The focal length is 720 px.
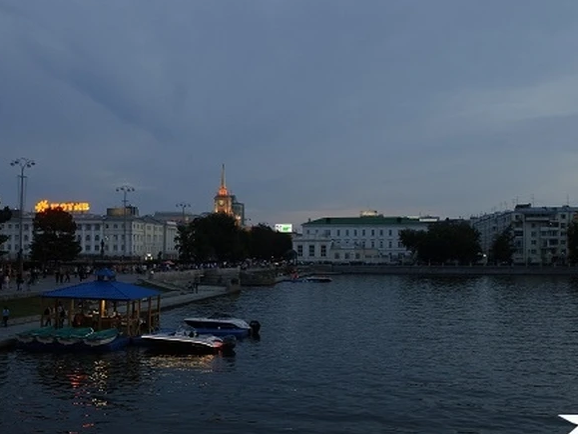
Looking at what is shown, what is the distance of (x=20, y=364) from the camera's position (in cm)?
3680

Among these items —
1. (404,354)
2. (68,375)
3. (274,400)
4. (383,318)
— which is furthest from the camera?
(383,318)

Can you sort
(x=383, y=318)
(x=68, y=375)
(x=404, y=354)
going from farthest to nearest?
(x=383, y=318) → (x=404, y=354) → (x=68, y=375)

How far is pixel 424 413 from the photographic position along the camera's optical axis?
88.6 ft

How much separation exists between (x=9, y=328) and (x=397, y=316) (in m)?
36.4

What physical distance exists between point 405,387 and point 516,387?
5057mm

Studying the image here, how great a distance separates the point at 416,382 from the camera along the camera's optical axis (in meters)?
33.4

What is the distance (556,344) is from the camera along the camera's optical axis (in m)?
48.3

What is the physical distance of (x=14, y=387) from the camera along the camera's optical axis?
30770mm

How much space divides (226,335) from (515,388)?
23.1m

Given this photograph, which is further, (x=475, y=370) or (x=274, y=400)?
(x=475, y=370)

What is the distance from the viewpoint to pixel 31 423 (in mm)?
24566

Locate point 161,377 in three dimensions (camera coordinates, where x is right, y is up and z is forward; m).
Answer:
(-6.23, -7.82, 34.69)

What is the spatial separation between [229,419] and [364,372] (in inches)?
466

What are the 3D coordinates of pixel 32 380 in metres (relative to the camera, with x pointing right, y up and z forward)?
(-11.87, -7.56, 32.67)

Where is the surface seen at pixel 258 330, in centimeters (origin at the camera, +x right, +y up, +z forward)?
(-228, -830, 5240)

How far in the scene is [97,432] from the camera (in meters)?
23.5

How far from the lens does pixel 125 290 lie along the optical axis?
47577 mm

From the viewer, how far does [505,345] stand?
47.5 m

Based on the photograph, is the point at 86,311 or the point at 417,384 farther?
the point at 86,311

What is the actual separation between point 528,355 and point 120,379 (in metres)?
23.9

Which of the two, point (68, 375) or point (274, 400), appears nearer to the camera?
point (274, 400)

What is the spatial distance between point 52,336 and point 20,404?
1446 cm
